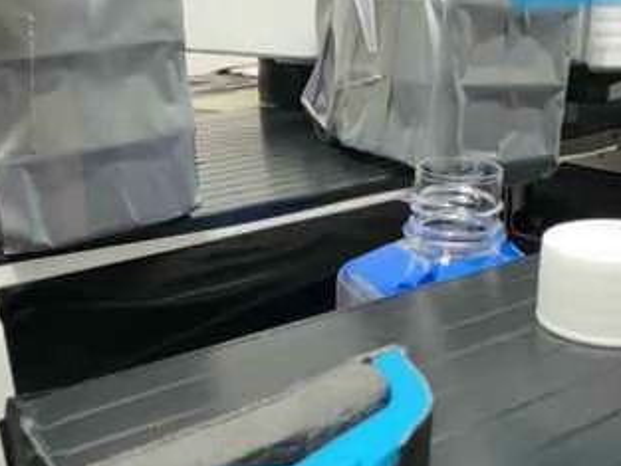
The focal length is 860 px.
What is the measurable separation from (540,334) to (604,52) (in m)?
0.275

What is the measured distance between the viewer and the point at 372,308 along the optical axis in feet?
0.880

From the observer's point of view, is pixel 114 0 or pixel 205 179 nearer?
pixel 114 0

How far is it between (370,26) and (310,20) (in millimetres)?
223

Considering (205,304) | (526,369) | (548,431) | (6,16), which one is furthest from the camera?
(205,304)

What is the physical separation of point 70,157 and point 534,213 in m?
0.530

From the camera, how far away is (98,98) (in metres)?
0.335

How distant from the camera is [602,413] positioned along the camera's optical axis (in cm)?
20.2

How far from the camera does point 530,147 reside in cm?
44.9

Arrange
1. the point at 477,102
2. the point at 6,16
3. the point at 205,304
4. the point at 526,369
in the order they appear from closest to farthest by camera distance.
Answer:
the point at 526,369 → the point at 6,16 → the point at 477,102 → the point at 205,304

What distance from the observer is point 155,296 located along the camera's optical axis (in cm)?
61.6

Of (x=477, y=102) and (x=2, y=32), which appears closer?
(x=2, y=32)

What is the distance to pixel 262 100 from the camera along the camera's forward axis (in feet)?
2.270

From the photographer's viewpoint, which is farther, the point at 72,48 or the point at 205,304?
the point at 205,304

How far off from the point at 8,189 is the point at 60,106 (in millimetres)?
36

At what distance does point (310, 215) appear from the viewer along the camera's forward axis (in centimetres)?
41.6

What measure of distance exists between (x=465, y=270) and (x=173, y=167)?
12.7 cm

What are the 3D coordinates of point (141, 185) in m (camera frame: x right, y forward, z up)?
(-0.068, 0.352, 0.019)

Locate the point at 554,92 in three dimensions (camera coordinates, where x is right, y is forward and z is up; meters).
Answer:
(0.124, 0.447, 0.071)

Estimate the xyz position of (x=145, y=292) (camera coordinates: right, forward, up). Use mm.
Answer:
(-117, 613, -43)

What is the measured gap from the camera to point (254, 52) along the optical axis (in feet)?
2.080

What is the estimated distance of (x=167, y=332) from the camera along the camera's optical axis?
0.618 m

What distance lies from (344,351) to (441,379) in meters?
0.030
